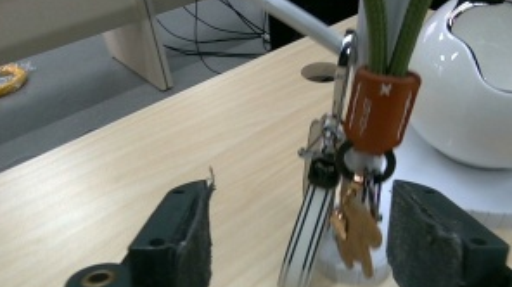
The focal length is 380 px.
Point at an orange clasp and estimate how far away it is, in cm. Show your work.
Position in the image: (374, 104)
Opposite edges: (347, 104), (408, 117)
Apparent size = sqrt((408 - 347)^2 + (117 - 104)^2) = 62 px
Actual size: about 2.4 cm
Distance from the camera = focal length * actual size / apparent size = 380 * 2.4 / 62 = 14.7 cm
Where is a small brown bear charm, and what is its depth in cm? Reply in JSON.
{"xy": [353, 234], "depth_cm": 18.7}
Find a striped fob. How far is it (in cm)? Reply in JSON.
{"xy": [301, 237], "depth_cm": 20.4}
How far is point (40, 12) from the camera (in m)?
1.148
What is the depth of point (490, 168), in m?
0.262
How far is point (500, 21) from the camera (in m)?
0.288
